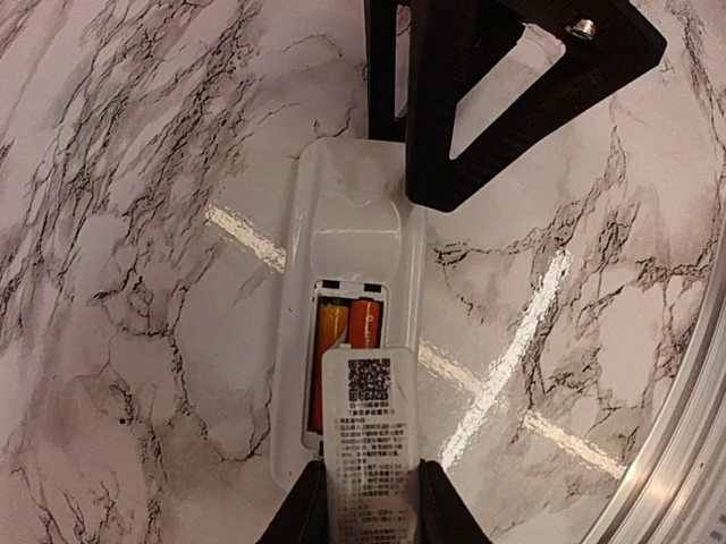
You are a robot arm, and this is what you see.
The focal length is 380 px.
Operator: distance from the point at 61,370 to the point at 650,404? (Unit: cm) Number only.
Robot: 27.9
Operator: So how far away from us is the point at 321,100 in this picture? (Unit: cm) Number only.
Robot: 15.4
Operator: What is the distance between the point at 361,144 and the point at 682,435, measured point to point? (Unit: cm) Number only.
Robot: 20.5
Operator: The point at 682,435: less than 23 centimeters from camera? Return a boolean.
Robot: true
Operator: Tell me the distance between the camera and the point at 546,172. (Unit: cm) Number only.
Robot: 15.1
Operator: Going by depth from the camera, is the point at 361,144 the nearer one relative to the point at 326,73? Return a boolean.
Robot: true
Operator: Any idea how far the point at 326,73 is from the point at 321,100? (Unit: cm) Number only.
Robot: 1.6
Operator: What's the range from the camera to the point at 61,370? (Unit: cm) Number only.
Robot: 13.9
